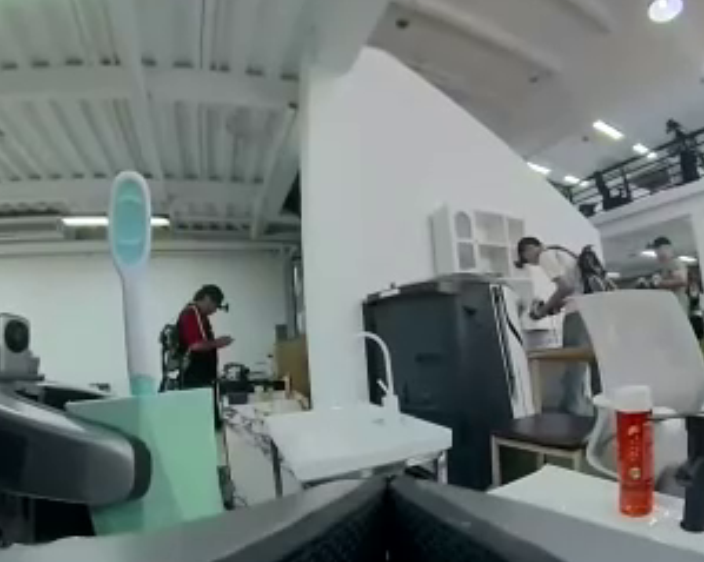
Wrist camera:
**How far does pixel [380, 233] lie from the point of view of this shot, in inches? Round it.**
About 109 inches.

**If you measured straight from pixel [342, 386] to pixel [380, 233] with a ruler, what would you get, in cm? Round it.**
approx 141 centimeters

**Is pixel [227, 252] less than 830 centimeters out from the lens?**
yes

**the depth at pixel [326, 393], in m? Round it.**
That's 1.68 meters.

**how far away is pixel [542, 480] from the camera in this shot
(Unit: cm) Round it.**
Depth: 60 centimeters.

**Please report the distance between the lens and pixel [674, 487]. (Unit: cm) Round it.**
That's 52 centimeters.

